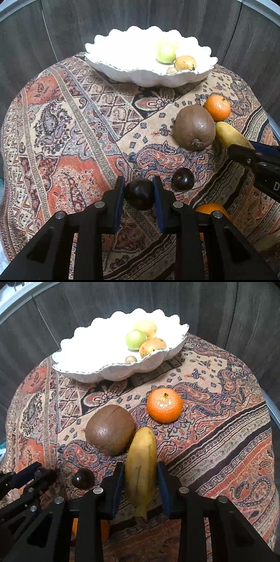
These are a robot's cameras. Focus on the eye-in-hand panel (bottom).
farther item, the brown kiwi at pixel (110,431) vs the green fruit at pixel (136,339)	The green fruit.
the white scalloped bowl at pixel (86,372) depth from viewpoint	170 mm.
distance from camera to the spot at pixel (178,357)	241 mm.
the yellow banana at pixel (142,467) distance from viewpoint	108 mm.
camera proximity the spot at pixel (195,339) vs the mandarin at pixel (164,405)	The mandarin at pixel (164,405).
